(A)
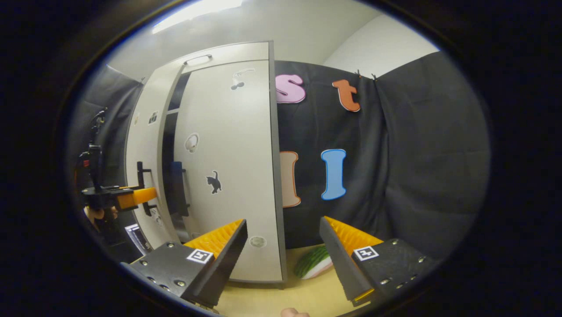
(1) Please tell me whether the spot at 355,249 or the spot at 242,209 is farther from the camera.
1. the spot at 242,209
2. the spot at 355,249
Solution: 1
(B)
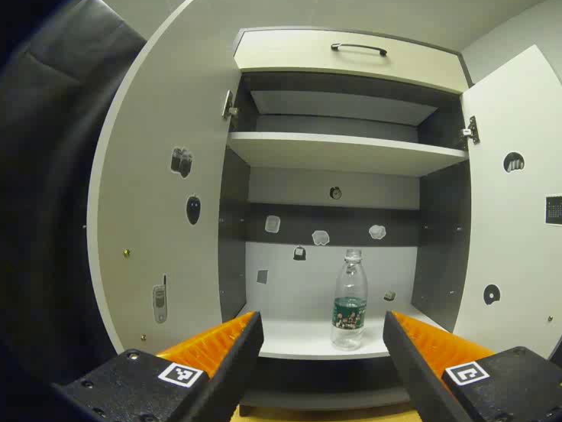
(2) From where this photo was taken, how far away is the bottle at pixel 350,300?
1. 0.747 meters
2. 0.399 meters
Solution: 2
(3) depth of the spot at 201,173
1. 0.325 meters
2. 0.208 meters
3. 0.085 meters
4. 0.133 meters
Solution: 1
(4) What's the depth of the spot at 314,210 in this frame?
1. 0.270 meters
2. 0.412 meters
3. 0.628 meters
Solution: 3
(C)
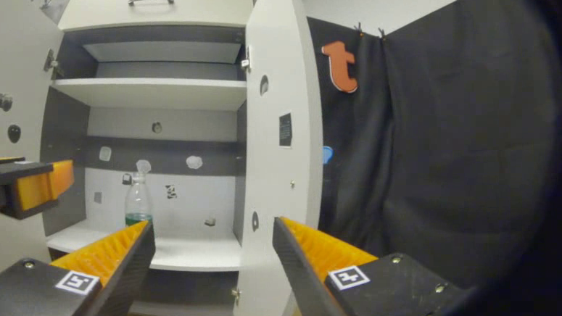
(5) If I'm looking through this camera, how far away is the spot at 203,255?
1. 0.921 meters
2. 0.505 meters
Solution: 2
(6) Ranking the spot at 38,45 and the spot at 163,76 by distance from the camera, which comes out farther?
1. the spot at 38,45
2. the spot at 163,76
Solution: 2
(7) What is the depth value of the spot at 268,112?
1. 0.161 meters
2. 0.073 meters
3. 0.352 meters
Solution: 3
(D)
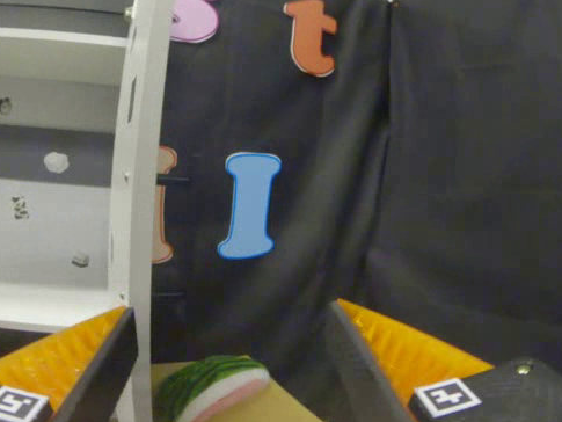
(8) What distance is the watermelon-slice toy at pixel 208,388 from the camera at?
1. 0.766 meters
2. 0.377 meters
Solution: 1
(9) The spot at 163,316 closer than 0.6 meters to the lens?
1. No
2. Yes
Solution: 1
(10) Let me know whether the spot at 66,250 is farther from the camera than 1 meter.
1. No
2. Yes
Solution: 1
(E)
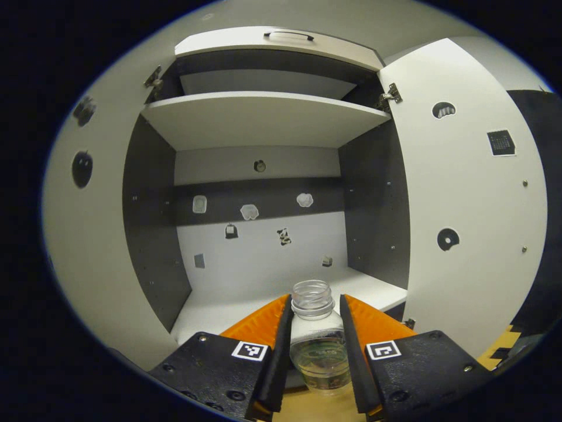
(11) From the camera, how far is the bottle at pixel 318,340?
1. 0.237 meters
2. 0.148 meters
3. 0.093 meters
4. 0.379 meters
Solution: 3
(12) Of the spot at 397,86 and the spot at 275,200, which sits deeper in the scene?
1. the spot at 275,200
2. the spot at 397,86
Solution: 1
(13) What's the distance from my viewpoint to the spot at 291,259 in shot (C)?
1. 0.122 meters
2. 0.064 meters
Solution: 1
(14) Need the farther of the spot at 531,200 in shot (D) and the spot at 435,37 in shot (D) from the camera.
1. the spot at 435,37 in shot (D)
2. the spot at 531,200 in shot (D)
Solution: 1
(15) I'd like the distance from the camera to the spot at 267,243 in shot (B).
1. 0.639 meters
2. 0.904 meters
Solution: 1
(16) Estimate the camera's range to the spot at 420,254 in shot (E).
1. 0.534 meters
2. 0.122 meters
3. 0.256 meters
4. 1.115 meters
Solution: 3
